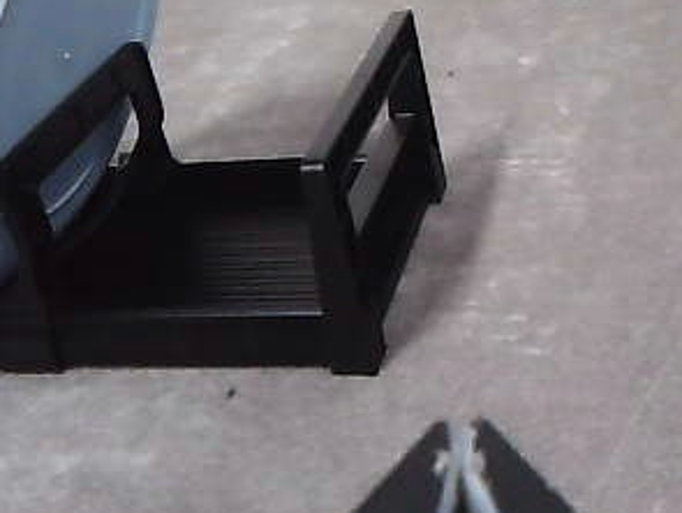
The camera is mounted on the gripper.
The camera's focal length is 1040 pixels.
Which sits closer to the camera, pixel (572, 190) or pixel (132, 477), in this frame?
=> pixel (132, 477)
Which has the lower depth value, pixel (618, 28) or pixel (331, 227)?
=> pixel (331, 227)
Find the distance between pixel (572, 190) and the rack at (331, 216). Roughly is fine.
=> approx. 13 cm
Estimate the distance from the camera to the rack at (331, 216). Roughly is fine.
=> approx. 31 cm
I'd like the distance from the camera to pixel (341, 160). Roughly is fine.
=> approx. 31 cm
